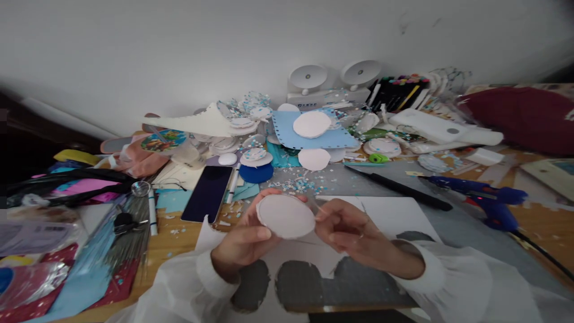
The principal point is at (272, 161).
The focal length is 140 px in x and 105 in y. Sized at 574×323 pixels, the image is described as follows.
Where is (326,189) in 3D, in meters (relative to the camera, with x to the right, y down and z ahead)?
(0.121, 0.083, 0.318)

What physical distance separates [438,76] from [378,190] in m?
0.413

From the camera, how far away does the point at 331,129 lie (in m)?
0.356

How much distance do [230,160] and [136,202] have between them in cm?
24.8

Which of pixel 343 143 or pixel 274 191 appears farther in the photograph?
pixel 343 143

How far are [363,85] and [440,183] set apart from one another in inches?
15.19

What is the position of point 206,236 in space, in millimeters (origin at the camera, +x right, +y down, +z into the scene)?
(-120, 182, 260)

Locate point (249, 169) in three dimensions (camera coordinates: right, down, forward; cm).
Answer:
(-5.7, 2.8, 35.1)

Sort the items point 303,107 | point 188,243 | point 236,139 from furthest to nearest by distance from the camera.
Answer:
point 303,107
point 236,139
point 188,243

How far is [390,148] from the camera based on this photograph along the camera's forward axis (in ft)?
1.157

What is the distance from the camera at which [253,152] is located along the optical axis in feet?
1.222

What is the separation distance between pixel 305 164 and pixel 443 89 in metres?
0.440

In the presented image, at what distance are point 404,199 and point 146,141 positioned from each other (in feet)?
1.753

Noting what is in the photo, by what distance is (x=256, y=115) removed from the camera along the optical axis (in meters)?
0.365

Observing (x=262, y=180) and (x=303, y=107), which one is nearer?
(x=262, y=180)

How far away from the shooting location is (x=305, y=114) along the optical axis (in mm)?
333

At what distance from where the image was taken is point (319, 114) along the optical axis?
323mm

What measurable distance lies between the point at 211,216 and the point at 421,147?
53.6cm

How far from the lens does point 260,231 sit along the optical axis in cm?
14.8

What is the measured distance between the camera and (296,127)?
336 mm

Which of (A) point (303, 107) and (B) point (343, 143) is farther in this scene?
(A) point (303, 107)

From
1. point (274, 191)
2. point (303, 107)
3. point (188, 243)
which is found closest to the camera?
point (274, 191)

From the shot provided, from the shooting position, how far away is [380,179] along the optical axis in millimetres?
321
